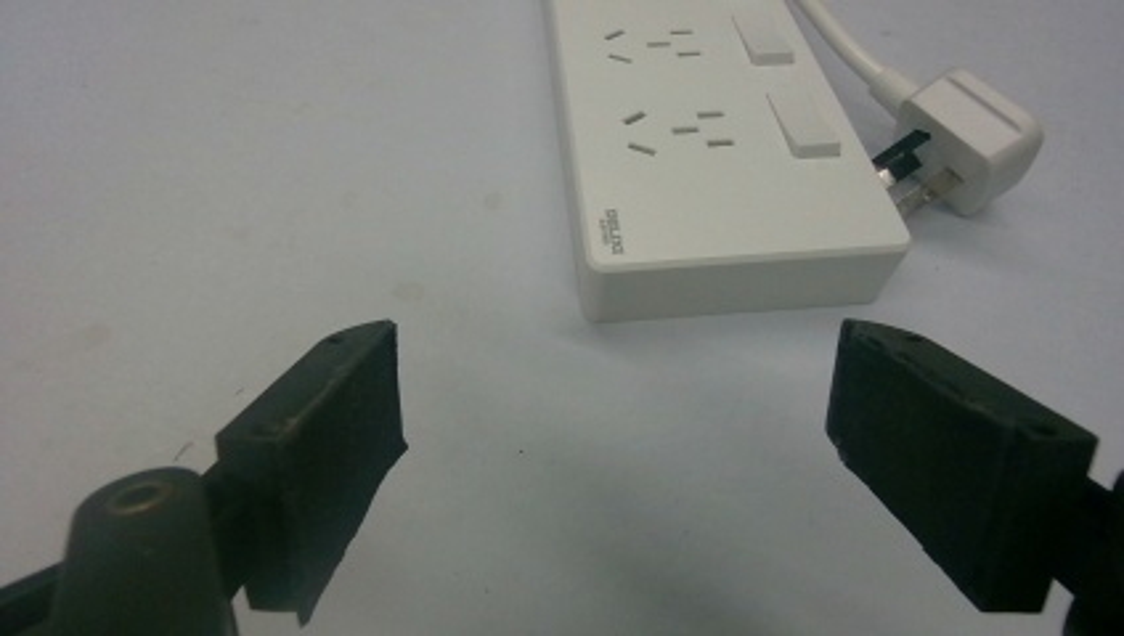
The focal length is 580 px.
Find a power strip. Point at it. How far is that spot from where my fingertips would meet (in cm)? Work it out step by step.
Where the fingertips would meet: pixel (606, 351), depth ~ 11.2 cm
Power strip: pixel (735, 218), depth ~ 15.3 cm
Ahead = object depth - fingertip depth = 15.3 - 11.2 = 4.1 cm
Right of the fingertips ~ 3.8 cm
Down from the fingertips ~ -3.3 cm
Distance = sqrt(ahead**2 + right**2 + down**2) = sqrt(4.1**2 + 3.8**2 + (-3.3)**2) = 6.5 cm
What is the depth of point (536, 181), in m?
0.196
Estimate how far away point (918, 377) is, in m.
0.076
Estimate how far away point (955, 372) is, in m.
0.075
